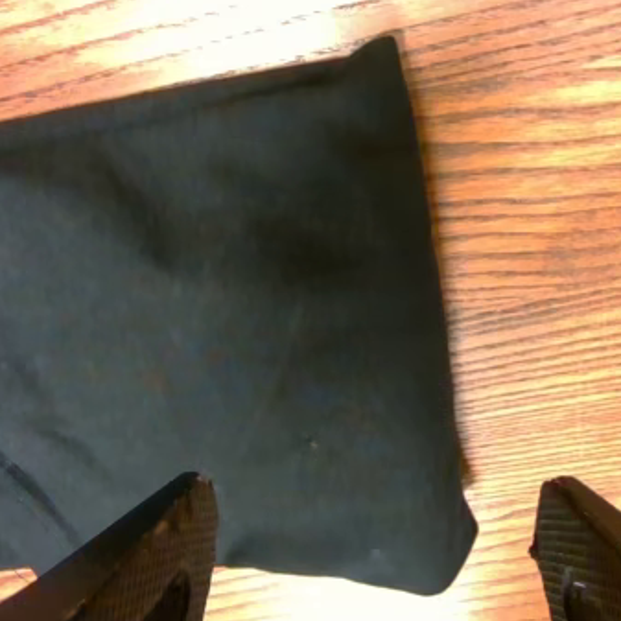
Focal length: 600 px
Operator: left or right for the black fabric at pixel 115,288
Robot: I'm going with left.
